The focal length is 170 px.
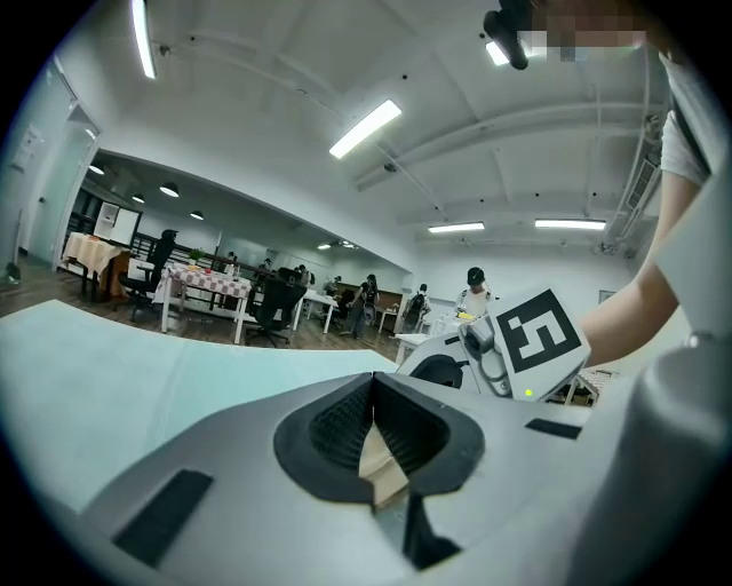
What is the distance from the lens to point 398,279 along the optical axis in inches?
208.26

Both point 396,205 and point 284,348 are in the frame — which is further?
point 396,205

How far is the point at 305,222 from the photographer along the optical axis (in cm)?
313.0

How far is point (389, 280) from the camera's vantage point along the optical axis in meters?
5.47

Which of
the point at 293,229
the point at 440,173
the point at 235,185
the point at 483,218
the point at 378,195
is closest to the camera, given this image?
the point at 235,185

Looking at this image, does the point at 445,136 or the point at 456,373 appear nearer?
the point at 456,373

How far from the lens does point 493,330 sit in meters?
0.12

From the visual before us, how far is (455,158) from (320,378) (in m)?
3.29

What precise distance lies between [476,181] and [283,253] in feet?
16.52

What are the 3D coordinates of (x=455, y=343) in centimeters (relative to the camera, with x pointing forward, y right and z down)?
(16.3, 9.1, 5.6)

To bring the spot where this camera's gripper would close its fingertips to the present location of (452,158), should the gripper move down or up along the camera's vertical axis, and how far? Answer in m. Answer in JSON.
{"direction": "up", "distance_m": 2.151}

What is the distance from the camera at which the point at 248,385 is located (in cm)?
28.5

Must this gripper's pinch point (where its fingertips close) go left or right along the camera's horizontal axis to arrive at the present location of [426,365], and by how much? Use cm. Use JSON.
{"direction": "right", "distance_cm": 5.5}

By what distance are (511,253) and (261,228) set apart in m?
6.41

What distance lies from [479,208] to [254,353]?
404.9 centimetres

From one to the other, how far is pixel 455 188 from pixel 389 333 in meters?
4.12

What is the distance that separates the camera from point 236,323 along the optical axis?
7.622 ft

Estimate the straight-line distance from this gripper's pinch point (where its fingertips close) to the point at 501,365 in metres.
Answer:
0.10

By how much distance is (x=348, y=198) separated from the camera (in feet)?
11.67

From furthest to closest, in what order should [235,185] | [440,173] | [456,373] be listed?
1. [440,173]
2. [235,185]
3. [456,373]

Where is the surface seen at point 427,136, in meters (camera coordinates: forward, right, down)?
(2.013, 0.887, -2.298)

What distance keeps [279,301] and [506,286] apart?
4.40 meters

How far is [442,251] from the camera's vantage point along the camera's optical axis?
464.9 centimetres

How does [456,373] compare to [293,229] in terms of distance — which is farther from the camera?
[293,229]

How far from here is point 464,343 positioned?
0.15 meters

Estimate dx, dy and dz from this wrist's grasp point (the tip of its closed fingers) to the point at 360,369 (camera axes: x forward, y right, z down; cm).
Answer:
(44.8, -3.3, 21.9)

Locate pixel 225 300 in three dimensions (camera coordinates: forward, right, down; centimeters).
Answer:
(293.7, -289.8, 22.2)
